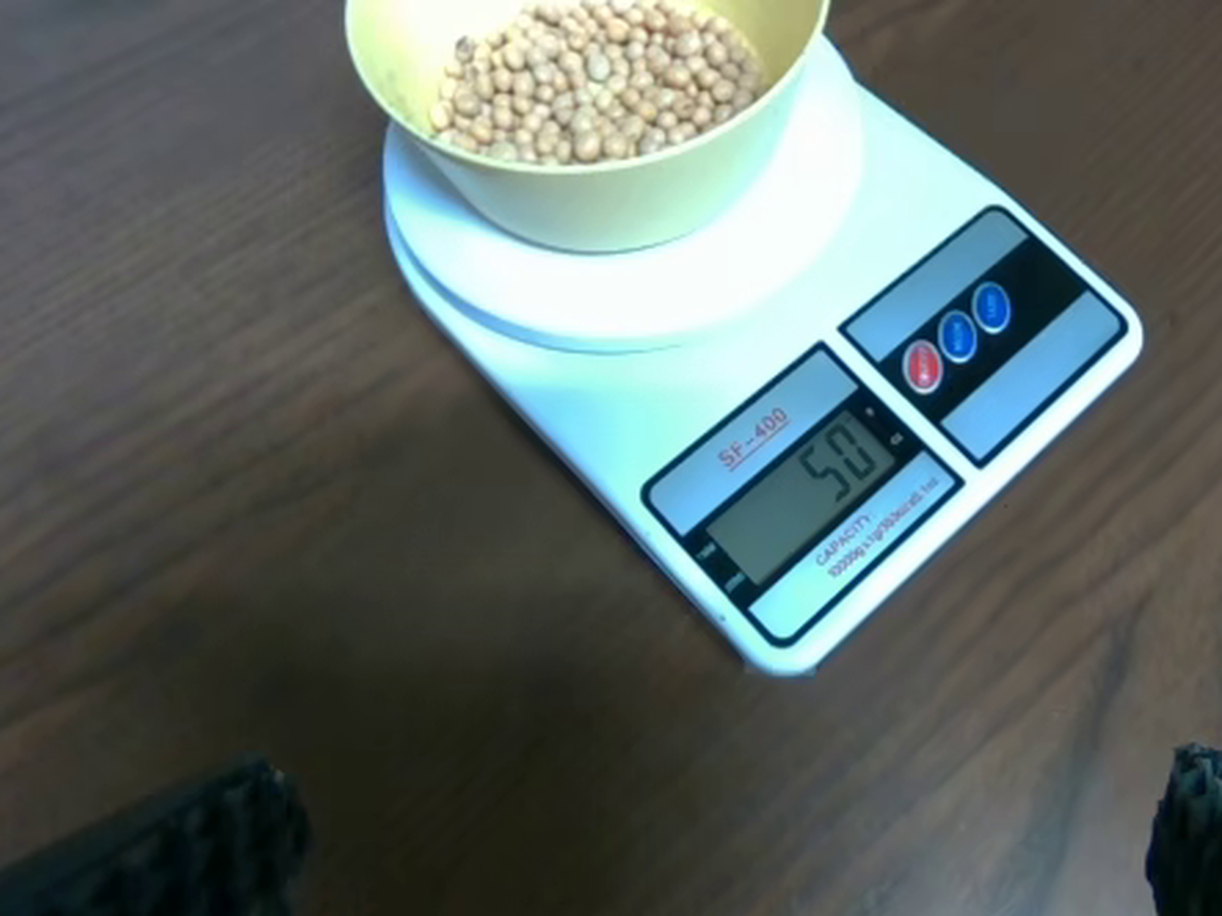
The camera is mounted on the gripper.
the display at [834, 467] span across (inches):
0.8
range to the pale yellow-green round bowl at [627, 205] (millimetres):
213
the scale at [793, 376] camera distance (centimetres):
24.3
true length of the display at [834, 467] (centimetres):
5.0
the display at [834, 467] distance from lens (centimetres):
23.5
